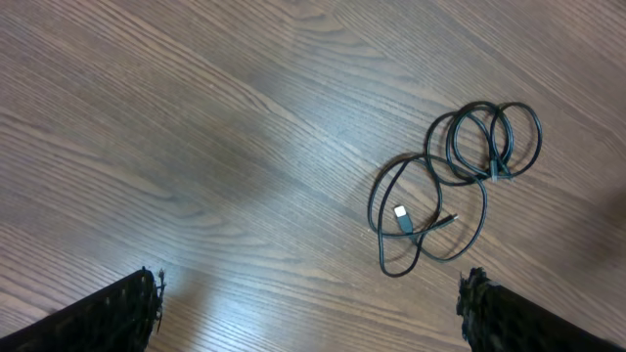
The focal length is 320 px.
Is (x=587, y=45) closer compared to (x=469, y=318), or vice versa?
(x=469, y=318)

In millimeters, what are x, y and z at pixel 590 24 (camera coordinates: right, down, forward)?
(387, -213, 441)

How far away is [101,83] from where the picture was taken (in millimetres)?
361

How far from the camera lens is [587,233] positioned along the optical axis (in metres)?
0.49

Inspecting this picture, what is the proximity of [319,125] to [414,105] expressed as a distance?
13.0cm

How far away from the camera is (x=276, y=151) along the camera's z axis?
1.316 ft

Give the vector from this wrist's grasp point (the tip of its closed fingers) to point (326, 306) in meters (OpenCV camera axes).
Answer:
(0.017, 0.147, 0.346)

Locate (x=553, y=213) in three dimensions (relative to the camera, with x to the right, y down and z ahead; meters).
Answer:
(0.360, 0.055, 0.474)

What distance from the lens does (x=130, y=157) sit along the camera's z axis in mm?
377

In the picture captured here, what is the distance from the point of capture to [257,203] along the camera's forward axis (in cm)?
40.7

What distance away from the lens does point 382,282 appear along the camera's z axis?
44.8cm

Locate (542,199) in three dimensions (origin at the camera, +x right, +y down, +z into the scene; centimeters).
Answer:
(33.9, 3.4, 46.8)

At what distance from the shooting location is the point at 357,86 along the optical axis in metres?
0.41

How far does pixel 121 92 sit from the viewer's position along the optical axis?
0.37 m

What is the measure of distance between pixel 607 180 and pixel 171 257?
64.2 centimetres

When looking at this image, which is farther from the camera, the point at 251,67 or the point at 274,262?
the point at 274,262

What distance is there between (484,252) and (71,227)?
21.74 inches

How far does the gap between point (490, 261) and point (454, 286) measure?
0.218ft

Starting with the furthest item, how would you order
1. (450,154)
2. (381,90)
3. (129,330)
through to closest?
(450,154) → (381,90) → (129,330)

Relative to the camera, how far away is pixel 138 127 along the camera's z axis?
14.70 inches

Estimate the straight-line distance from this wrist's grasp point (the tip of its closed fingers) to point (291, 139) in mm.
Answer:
318

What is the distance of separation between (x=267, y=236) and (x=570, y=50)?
49.4 cm

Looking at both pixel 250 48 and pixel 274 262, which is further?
pixel 274 262

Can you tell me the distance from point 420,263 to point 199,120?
35.5 centimetres

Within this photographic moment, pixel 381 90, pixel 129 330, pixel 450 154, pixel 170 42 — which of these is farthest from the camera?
pixel 450 154

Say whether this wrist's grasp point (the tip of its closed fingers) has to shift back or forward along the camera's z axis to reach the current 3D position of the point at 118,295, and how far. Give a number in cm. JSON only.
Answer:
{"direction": "back", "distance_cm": 1.8}

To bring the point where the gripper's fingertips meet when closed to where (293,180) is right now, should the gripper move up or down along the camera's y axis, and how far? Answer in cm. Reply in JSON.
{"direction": "up", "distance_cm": 2.9}
